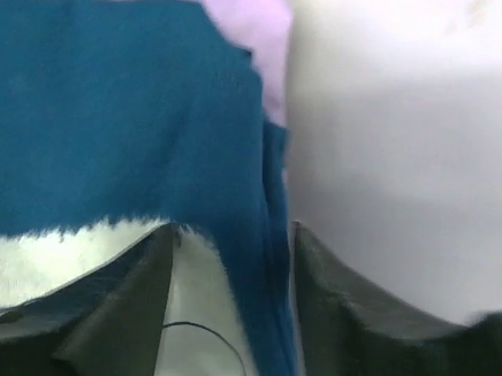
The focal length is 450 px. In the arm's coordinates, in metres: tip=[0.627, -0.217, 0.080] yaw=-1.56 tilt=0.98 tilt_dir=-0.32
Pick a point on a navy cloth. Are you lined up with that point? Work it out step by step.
Navy cloth: at (29, 114)
Going straight down, the gripper lands at: (224, 235)
Error right in the picture ≈ -0.062 m
Error up in the picture ≈ 0.039 m
Picture right, in the arm's axes = (cos(yaw), sin(yaw)) = (cos(-1.56), sin(-1.56)) = (0.011, -1.000)
Picture up, in the arm's axes = (-sin(yaw), cos(yaw)) = (1.000, 0.011)
Move = error right × picture right + error up × picture up = -0.062 × (0.011, -1.000) + 0.039 × (1.000, 0.011) = (0.038, 0.062) m
Goal = tip + move = (0.627, -0.217) + (0.038, 0.062) = (0.665, -0.155) m
Distance to move = √(0.038² + 0.062²) = 0.073 m
Lined up (within 0.02 m)? 0.073 ≥ 0.02, so no
